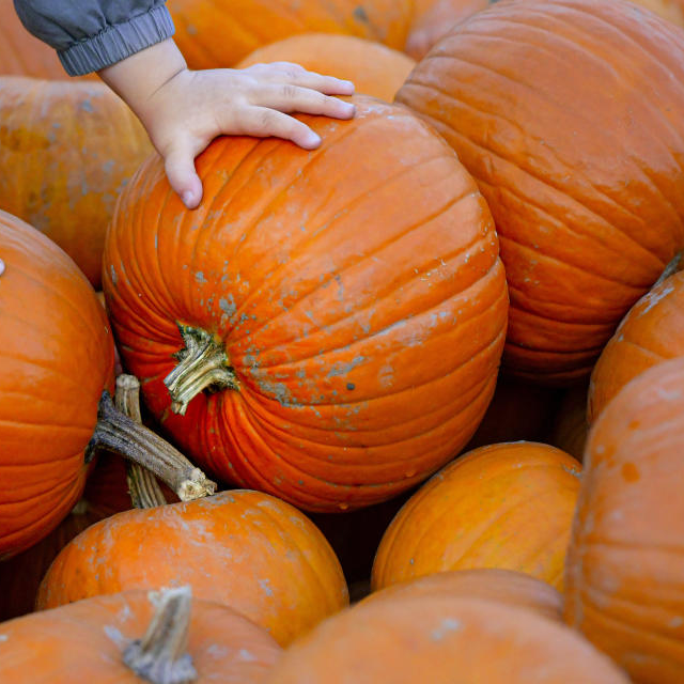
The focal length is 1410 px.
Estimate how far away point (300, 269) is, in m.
0.731
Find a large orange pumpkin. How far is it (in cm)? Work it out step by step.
Position in the image: (315, 308)
Opposite edges: (104, 282), (501, 330)
Size in the image = sqrt((501 - 104)^2 + (330 - 282)^2) = 400 px
True size ≈ 21.4 cm
Distance from the camera = focal length * true size / size in the image = 1410 * 21.4 / 400 = 75.4 cm
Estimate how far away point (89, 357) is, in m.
0.782
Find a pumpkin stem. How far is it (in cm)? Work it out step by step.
Position in the image: (134, 470)
Opposite edges: (124, 373), (148, 508)
Size in the image = sqrt((148 - 124)^2 + (508 - 373)^2) = 137 px
True size ≈ 7.9 cm
Distance from the camera = focal length * true size / size in the image = 1410 * 7.9 / 137 = 81.3 cm
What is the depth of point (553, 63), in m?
0.818
